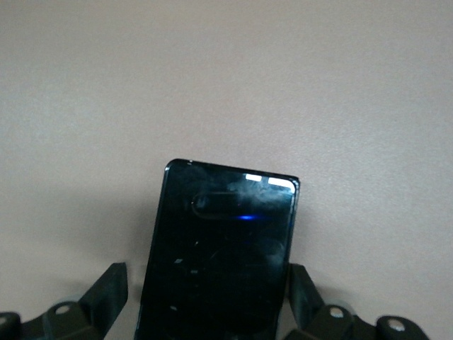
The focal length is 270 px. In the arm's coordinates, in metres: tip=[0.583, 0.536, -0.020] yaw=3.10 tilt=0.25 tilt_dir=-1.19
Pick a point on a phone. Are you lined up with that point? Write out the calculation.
Phone: at (217, 267)
Spot straight below the gripper: (210, 270)
Gap right in the picture ≈ 0.009 m
Gap up in the picture ≈ 0.008 m
Picture right, in the arm's axes = (cos(yaw), sin(yaw)) = (cos(3.10), sin(3.10)) = (-0.999, 0.042)
Picture up, in the arm's axes = (-sin(yaw), cos(yaw)) = (-0.042, -0.999)
Move = gap right × picture right + gap up × picture up = 0.009 × (-0.999, 0.042) + 0.008 × (-0.042, -0.999) = (-0.009, -0.008) m
Target = tip + move = (0.583, 0.536) + (-0.009, -0.008) = (0.574, 0.528) m
Distance to move = √((-0.009)² + (-0.008)²) = 0.012 m
Lined up (within 0.02 m)? 0.012 < 0.02, so yes
